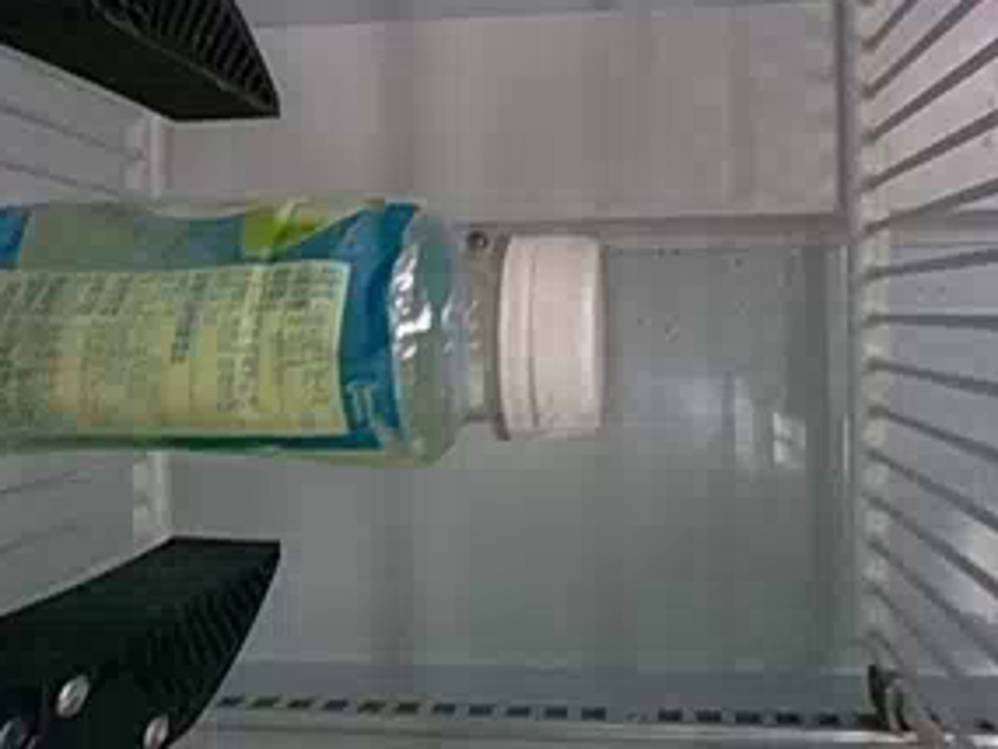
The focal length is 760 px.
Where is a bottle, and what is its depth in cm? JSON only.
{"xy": [306, 330], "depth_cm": 13.2}
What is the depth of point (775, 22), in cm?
29.6
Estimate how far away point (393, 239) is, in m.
0.14
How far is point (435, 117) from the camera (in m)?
0.31
